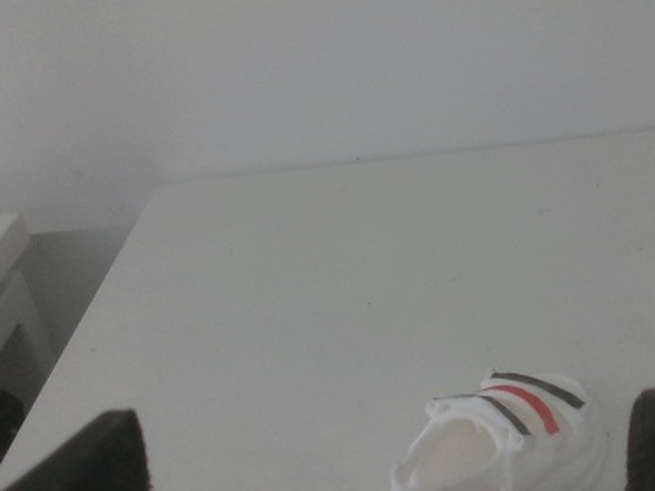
**please estimate depth for the shoe located at 492,456
Measure in cm.**
28.6 cm

**How far back from the lens is the point at 462,317? Measure in cm.**
43.7 cm

**What's the 3D distance the point at 462,317 to the shoe located at 492,456? Measure in cm.**
15.6 cm

**i need the depth for the point at 495,259
Measure in cm.**
48.5 cm

**For the log: distance between the point at 495,259 and the point at 206,382? Measure in cm.**
18.8 cm

**please estimate depth for the point at 597,287
Measure in cm.**
44.0 cm

**How far is the point at 522,83 from the point at 608,4? Measure in cm.**
8.3 cm

